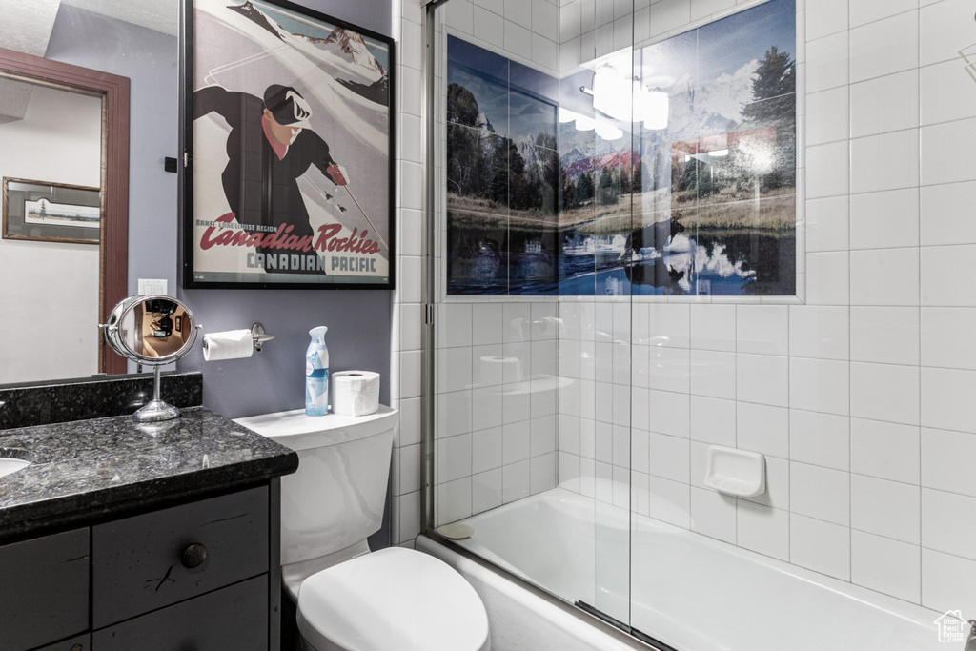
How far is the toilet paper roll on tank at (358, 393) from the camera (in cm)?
147.2
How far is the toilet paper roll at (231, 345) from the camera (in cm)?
129.2
